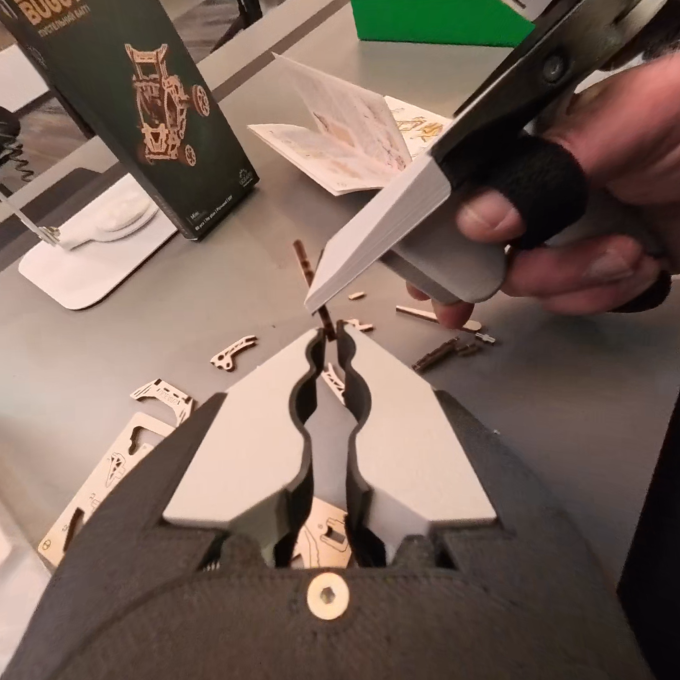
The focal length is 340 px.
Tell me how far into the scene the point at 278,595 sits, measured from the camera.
Around 0.05 metres.
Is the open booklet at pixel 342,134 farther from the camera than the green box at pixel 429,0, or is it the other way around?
The green box sits farther back.
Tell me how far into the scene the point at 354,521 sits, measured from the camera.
Roughly 0.16 metres.
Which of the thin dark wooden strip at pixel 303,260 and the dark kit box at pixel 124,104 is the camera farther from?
The dark kit box sits farther back.
